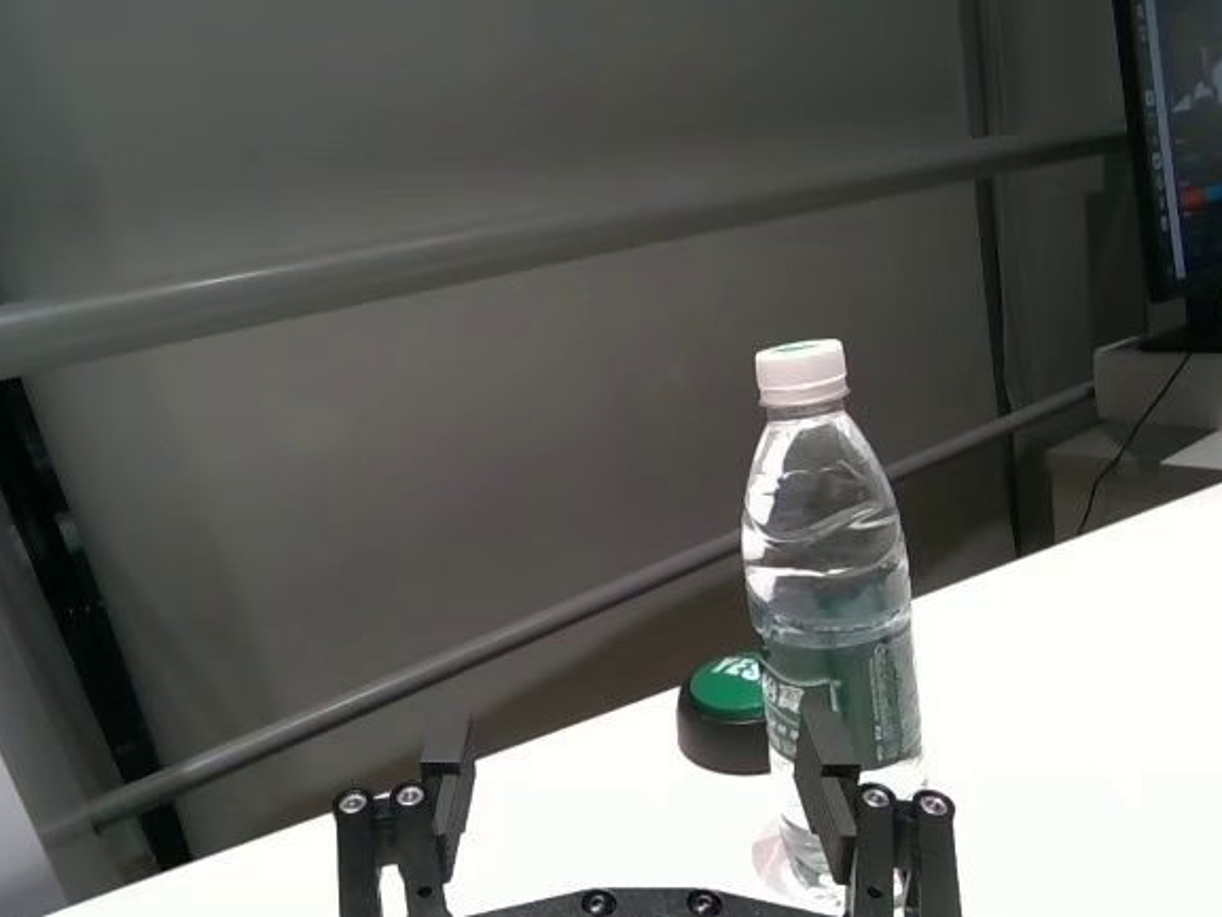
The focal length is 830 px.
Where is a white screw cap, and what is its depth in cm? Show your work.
Location: (799, 371)
Opposite edges: (756, 380), (846, 367)
Span in pixels = √((846 − 756)² + (380 − 367)²) = 91 px
Physical span ≈ 3.2 cm
Distance = focal length × physical span / span in pixels = 830 × 3.2 / 91 = 29.2 cm
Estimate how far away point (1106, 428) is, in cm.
112.9
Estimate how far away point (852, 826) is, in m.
0.138
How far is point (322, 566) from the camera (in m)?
0.877
